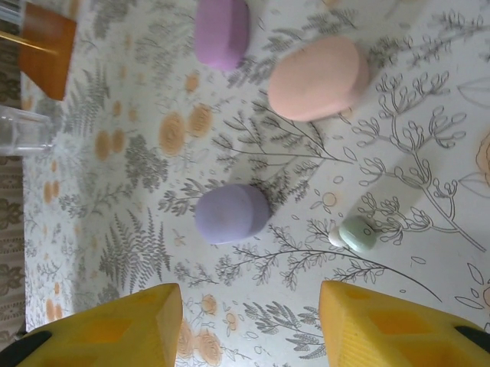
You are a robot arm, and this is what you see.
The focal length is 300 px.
Input: Is the gripper currently left of the closed lavender pebble-shaped case at pixel x=231, y=215?
A: Yes B: No
Output: B
Input: The closed lavender pebble-shaped case at pixel x=231, y=215 stays put; if you carried the loose green earbud there, would you move it right or left across the image?
A: left B: right
Output: A
